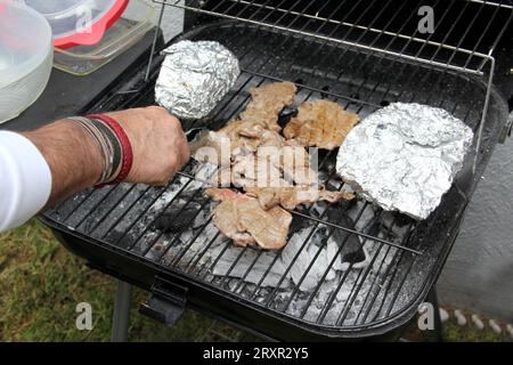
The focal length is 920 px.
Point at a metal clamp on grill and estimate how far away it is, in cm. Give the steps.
Pixel: (165, 301)
Edge pixels: (154, 318), (177, 284)
Size in pixels = sqrt((177 - 154)**2 + (318 - 284)**2) = 41 px
Physical size ~ 4.8 cm
Depth = focal length * physical size / size in pixels = 920 * 4.8 / 41 = 107.7 cm
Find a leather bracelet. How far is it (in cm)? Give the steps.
Pixel: (123, 145)
Edge pixels: (107, 115), (125, 178)
Size in pixels = sqrt((125 - 107)**2 + (178 - 115)**2) = 66 px
Physical size ~ 7.3 cm
Depth = focal length * physical size / size in pixels = 920 * 7.3 / 66 = 101.8 cm
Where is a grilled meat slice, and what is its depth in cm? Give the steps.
Pixel: (294, 196)
Edge pixels: (247, 194), (353, 196)
Size in pixels = sqrt((353 - 247)**2 + (196 - 194)**2) = 106 px
Physical size ~ 13.1 cm
Depth = focal length * physical size / size in pixels = 920 * 13.1 / 106 = 113.7 cm
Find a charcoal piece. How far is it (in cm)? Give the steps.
Pixel: (345, 236)
Edge pixels: (332, 207), (357, 261)
Size in pixels = sqrt((357 - 332)**2 + (261 - 207)**2) = 60 px
Physical size ~ 7.3 cm
Depth = focal length * physical size / size in pixels = 920 * 7.3 / 60 = 111.9 cm
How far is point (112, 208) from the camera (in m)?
1.153
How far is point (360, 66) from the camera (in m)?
1.322
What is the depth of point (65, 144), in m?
0.973
